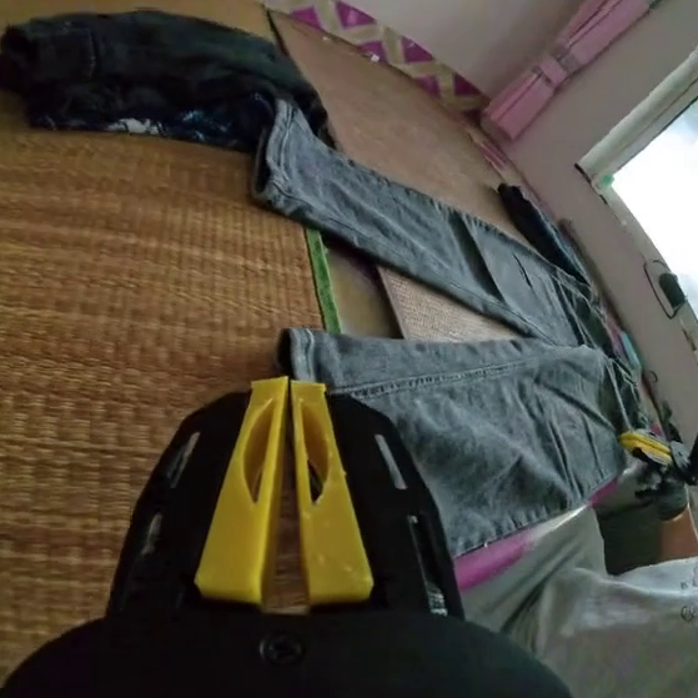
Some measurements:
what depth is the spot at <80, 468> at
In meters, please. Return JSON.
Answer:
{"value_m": 0.145}
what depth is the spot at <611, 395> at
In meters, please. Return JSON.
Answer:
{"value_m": 0.668}
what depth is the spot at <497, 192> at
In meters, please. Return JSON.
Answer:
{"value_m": 1.037}
